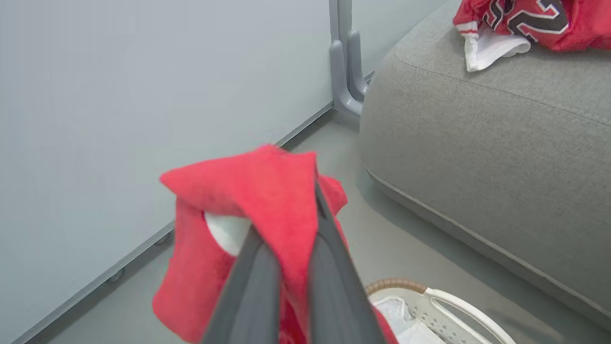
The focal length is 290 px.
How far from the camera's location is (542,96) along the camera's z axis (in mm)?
309

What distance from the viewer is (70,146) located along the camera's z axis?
364 mm

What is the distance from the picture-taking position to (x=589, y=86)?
0.29 m

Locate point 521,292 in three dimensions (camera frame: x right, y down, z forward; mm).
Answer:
(357, 199, 487)

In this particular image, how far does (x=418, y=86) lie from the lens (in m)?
0.39

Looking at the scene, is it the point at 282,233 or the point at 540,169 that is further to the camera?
the point at 540,169

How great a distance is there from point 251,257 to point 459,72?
0.38m

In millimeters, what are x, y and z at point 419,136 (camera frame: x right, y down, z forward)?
(159, -50, 406)

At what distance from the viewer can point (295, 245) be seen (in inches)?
2.92

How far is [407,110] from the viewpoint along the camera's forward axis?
0.40 m

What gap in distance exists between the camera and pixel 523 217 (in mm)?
361

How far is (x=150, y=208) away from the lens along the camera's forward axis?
507mm

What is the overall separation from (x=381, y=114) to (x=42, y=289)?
24.12 inches

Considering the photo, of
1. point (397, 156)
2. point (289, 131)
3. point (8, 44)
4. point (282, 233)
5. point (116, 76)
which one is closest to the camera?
point (282, 233)

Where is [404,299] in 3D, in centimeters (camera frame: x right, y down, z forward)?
(13.0, 16.7, 38.5)

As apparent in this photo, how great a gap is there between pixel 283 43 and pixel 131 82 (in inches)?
11.86

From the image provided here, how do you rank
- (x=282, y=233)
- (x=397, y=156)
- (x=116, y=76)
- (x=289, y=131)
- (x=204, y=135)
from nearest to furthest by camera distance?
(x=282, y=233)
(x=116, y=76)
(x=397, y=156)
(x=204, y=135)
(x=289, y=131)

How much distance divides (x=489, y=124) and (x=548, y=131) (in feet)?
0.18

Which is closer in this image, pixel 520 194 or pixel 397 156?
pixel 520 194

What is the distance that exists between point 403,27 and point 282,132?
52.4cm

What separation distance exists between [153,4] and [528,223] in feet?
1.85

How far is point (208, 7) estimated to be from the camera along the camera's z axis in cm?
41.7
